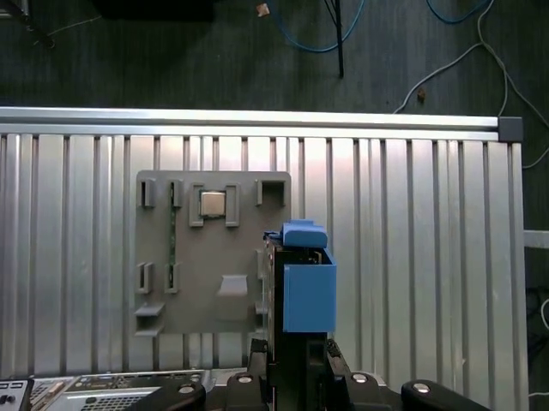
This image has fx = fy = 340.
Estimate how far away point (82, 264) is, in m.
0.442
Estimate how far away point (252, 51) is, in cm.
131.4
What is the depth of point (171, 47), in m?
1.293
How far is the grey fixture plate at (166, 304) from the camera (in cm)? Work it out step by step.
Actual size ≈ 21.3 cm
Edges: (211, 331), (212, 171)
Size in the image = √((212 − 211)² + (331 − 171)²) = 160 px
Depth = focal length × actual size / size in the image = 340 × 21.3 / 160 = 45.3 cm
